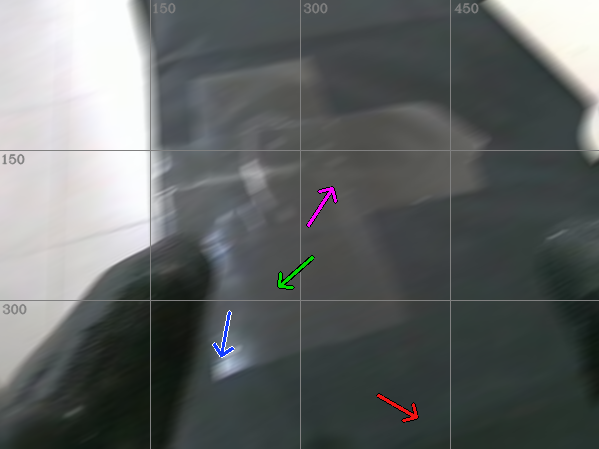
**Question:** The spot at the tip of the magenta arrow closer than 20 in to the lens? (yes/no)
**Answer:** yes

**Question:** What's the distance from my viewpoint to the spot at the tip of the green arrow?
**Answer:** about 8.2 in

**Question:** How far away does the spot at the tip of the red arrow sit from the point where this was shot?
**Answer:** about 6.7 in

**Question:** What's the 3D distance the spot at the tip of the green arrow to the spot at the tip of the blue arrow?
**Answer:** about 1.3 in

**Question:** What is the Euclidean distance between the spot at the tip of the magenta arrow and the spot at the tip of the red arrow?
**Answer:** about 4.2 in

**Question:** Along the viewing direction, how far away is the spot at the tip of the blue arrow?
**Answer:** about 7.5 in

